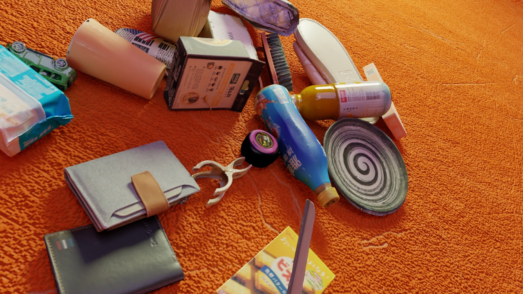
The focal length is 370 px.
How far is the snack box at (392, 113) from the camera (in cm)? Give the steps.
Endpoints: (367, 65), (400, 138)
Actual span ≈ 16.9 cm
Span in the image = √((400 - 367)² + (138 - 65)²) = 80 px
Distance = focal length × actual span / span in the image = 370 × 16.9 / 80 = 78.2 cm
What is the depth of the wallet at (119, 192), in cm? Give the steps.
Endpoints: (79, 202), (183, 165)
Actual span ≈ 13.4 cm
Span in the image = √((183 - 79)² + (202 - 165)²) = 110 px
Distance = focal length × actual span / span in the image = 370 × 13.4 / 110 = 45.1 cm
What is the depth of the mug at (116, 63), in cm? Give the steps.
Endpoints: (73, 36), (157, 87)
Actual span ≈ 14.7 cm
Span in the image = √((157 - 73)² + (87 - 36)²) = 98 px
Distance = focal length × actual span / span in the image = 370 × 14.7 / 98 = 55.5 cm
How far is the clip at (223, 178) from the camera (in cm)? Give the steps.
Endpoints: (194, 179), (240, 157)
Actual span ≈ 6.9 cm
Span in the image = √((240 - 194)² + (179 - 157)²) = 51 px
Distance = focal length × actual span / span in the image = 370 × 6.9 / 51 = 50.1 cm
